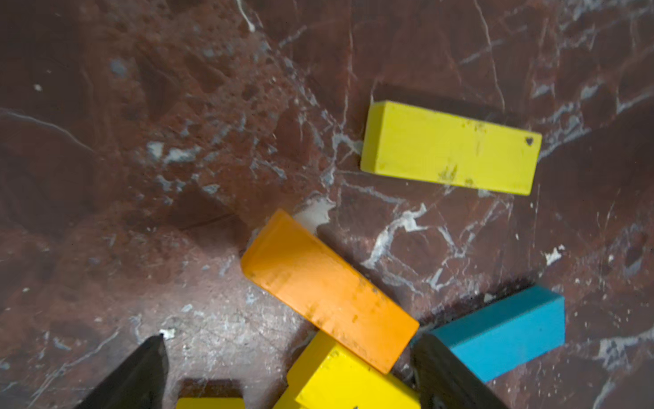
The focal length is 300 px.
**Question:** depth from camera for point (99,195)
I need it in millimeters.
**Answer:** The depth is 104 mm.

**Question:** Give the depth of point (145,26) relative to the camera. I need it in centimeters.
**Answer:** It's roughly 9.8 cm from the lens.

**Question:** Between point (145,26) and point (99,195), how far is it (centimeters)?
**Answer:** approx 6.2 cm

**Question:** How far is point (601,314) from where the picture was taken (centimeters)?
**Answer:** Roughly 23.1 cm from the viewpoint.

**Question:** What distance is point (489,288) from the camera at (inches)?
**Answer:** 7.4 in.

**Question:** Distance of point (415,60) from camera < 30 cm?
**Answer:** Yes

